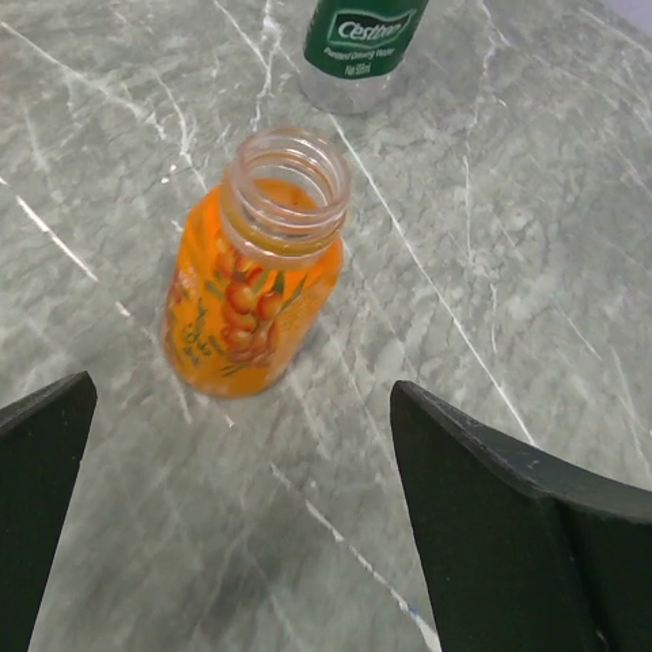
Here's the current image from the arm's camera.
Sweeping the orange bottle seen at (x=257, y=265) farther from the dark grey-green bottle seen at (x=357, y=40): fingers go on which side of the orange bottle seen at (x=257, y=265), right or left, in the camera view? -> right
A tight bounding box around the orange bottle seen at (x=257, y=265) must grow to also include the dark grey-green bottle seen at (x=357, y=40). Which side edge has to be pushed outward, the right or left one? -> right
If something moved straight from the lens to each object at the same pace, which trip, to the dark grey-green bottle seen at (x=357, y=40) or the orange bottle seen at (x=257, y=265), would be slower? -> the dark grey-green bottle
